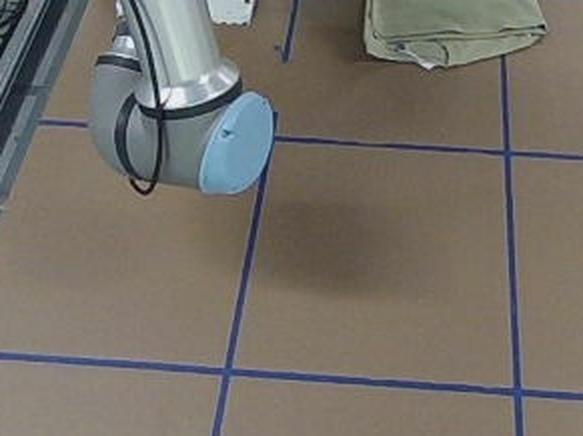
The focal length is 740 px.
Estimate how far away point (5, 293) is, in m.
1.09
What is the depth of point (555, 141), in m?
1.25
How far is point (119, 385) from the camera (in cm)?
100.8
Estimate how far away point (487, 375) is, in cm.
101.8
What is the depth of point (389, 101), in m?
1.30
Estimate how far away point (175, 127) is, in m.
0.78
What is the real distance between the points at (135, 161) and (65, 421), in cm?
40.0
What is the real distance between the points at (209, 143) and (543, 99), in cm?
71.1
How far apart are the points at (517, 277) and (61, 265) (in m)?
0.69
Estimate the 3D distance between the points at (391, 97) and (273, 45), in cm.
24.9
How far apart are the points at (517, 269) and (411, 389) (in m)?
0.25
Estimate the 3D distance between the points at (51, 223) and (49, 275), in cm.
9.1
